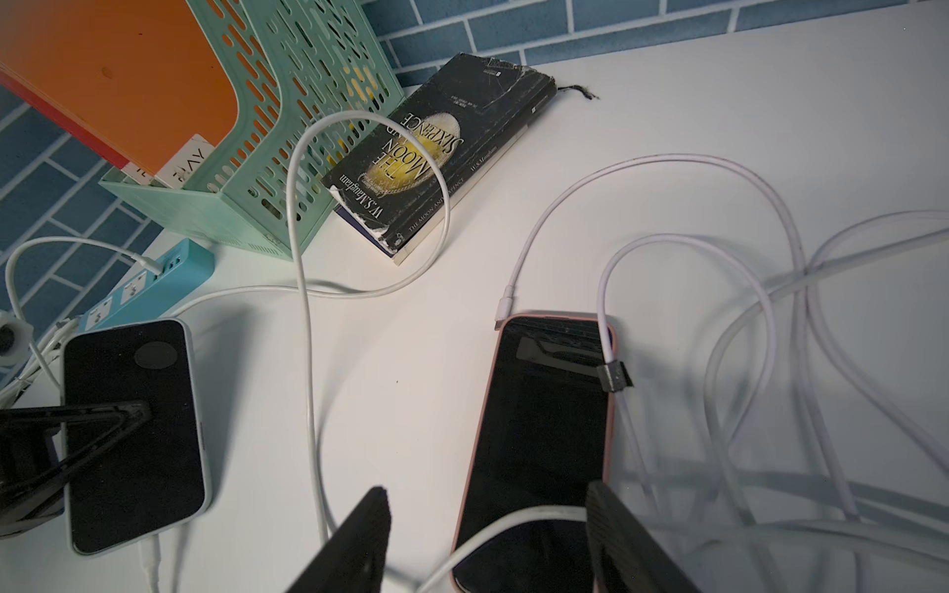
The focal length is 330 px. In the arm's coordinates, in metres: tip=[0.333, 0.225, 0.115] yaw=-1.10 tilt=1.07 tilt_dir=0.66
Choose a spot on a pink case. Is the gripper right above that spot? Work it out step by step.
Pink case: at (543, 411)
Where the gripper would land: (540, 516)
Gap right in the image ≈ 0.007 m
Gap up in the image ≈ 0.048 m
Image right, in the arm's axes = (cos(yaw), sin(yaw)) = (cos(-1.10), sin(-1.10)) = (0.454, -0.891)
Image up, in the arm's axes = (-sin(yaw), cos(yaw)) = (0.891, 0.454)
Move = gap right * image right + gap up * image up = 0.007 * (0.454, -0.891) + 0.048 * (0.891, 0.454) = (0.046, 0.016) m
New position = tip + move = (0.333, 0.225) + (0.046, 0.016) = (0.379, 0.241) m
Length of the move = sqrt(0.046^2 + 0.016^2) = 0.049 m
Lined up (within 0.02 m)? 0.049 >= 0.02, so no
